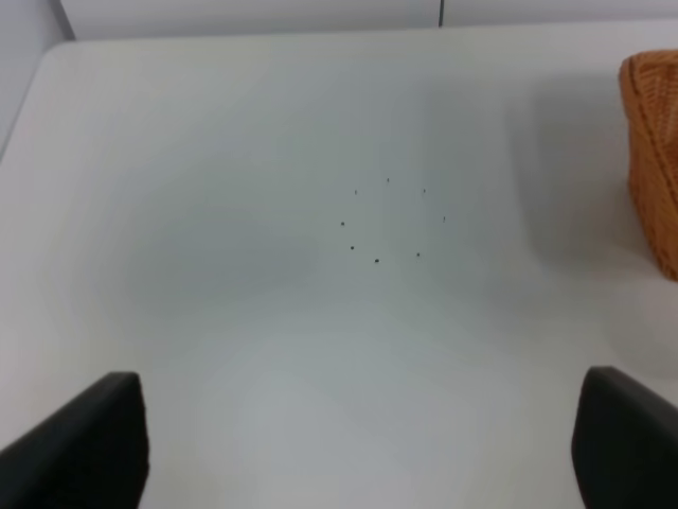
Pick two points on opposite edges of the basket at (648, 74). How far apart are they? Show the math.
Physical size ≈ 14.8 cm
Edges: (648, 52), (648, 242)
Size in the image = 242 - 52 = 190 px
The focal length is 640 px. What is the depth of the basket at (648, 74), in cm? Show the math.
Depth = focal length · physical size / size in the image = 640 · 14.8 / 190 = 49.9 cm
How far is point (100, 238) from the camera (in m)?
0.55
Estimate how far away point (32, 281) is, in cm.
52.4
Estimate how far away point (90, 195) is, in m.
0.58
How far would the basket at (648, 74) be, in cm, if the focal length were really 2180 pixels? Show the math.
Depth = focal length · physical size / size in the image = 2180 · 14.8 / 190 = 169.8 cm
